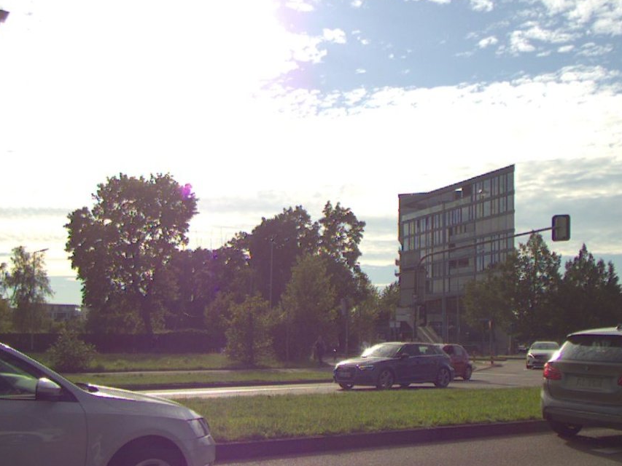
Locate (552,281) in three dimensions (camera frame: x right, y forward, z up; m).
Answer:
(26.26, 83.07, -5.39)

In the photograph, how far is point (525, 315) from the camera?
79858 millimetres

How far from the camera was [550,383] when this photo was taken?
9935 mm

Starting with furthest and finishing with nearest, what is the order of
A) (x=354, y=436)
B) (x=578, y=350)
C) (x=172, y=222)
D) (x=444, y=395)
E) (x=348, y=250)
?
1. (x=172, y=222)
2. (x=348, y=250)
3. (x=444, y=395)
4. (x=578, y=350)
5. (x=354, y=436)

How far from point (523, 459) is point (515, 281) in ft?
254

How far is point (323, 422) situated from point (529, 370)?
3.20 m

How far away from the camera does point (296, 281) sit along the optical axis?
44871mm

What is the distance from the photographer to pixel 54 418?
458 cm

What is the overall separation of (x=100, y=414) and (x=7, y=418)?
651 mm

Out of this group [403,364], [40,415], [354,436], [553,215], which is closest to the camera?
[40,415]

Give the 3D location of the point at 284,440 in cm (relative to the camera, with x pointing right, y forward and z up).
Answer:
(-31, 835, -236)

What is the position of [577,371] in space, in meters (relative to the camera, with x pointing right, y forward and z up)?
(3.41, 9.63, -1.74)

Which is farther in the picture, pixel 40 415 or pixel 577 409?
pixel 577 409

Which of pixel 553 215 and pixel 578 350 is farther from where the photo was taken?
pixel 553 215

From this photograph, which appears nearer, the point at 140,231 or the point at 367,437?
the point at 367,437

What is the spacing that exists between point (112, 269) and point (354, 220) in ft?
86.8

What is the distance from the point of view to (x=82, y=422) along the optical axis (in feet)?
15.3

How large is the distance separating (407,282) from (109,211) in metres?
50.6

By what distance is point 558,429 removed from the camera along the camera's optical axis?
34.2 feet

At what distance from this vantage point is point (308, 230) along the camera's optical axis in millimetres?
76230

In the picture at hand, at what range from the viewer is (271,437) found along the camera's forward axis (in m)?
8.22

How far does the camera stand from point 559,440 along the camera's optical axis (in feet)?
31.6

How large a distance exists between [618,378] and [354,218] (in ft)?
229
